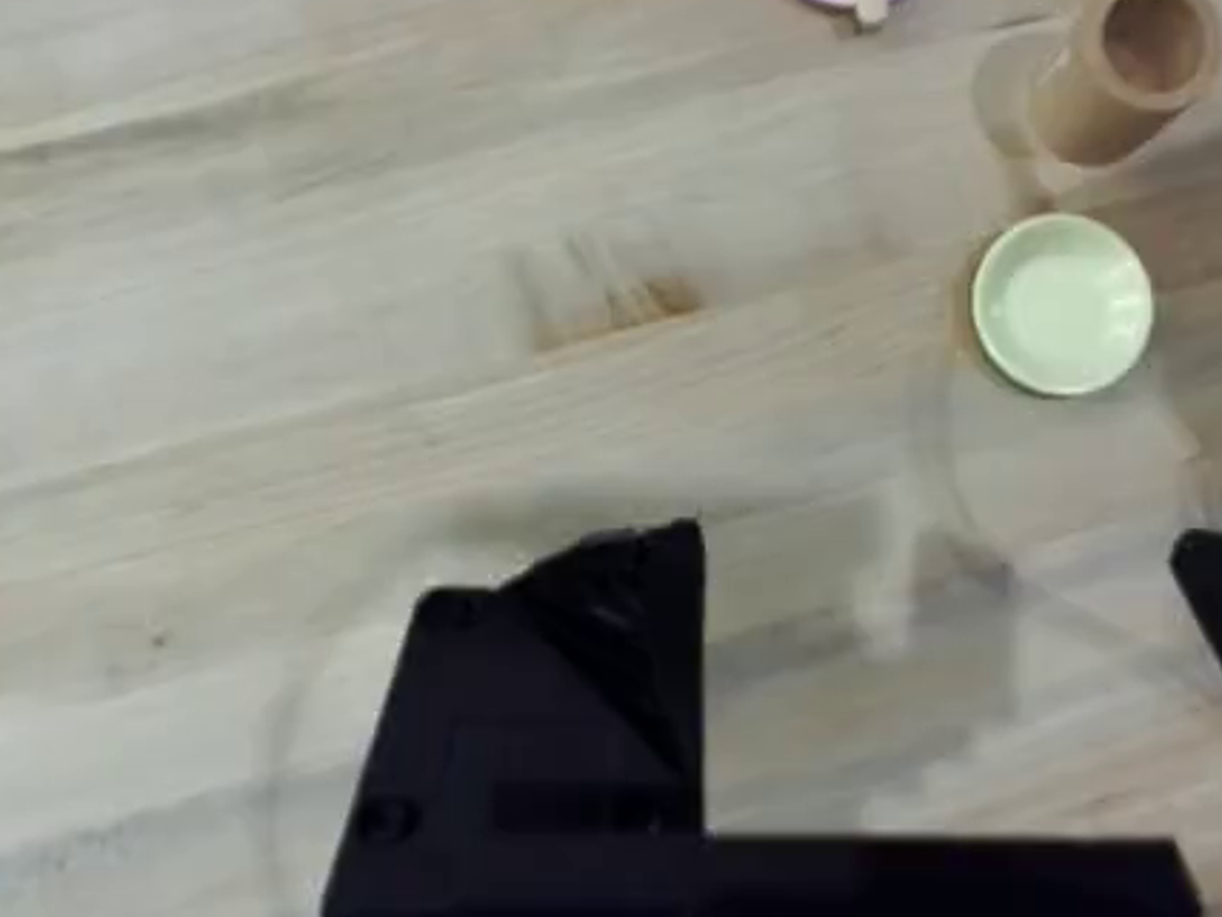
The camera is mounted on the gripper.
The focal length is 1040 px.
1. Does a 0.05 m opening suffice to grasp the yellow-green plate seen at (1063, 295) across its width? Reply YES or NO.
NO
